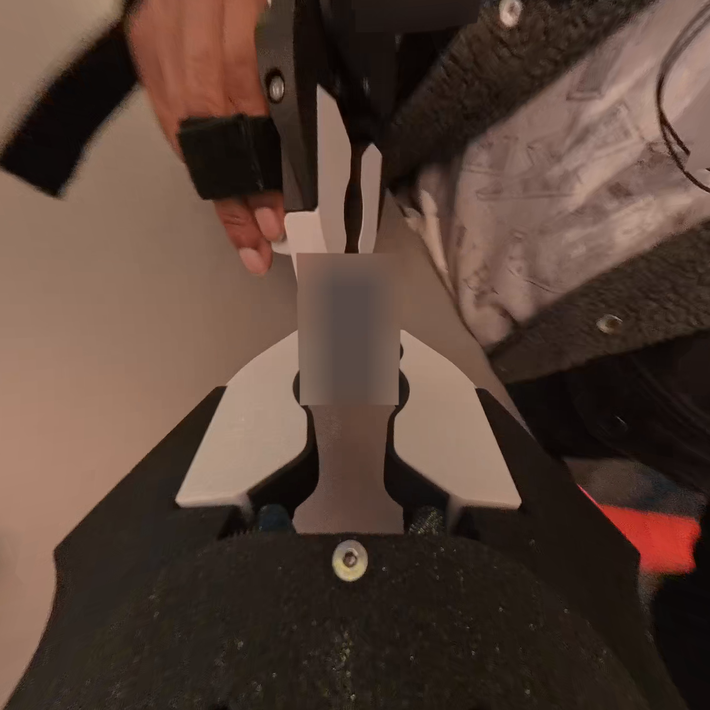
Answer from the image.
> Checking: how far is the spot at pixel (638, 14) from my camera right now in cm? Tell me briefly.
Around 16.3 centimetres.
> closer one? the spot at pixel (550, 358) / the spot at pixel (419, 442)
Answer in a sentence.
The spot at pixel (419, 442) is closer to the camera.
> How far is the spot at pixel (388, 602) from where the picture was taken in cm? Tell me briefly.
Roughly 4.4 centimetres.
